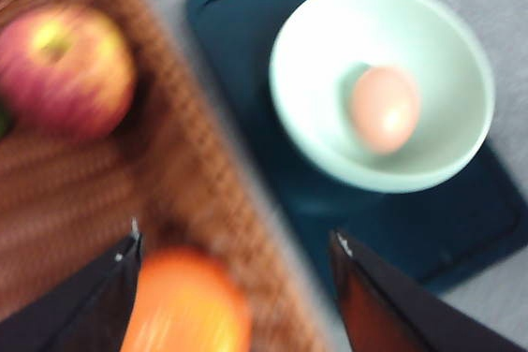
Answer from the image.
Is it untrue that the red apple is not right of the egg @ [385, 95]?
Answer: no
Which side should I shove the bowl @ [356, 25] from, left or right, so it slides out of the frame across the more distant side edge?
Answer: right
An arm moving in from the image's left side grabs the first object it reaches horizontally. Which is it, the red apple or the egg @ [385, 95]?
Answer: the red apple
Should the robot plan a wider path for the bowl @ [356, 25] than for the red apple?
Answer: yes
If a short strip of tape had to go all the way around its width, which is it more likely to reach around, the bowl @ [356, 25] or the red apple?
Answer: the red apple
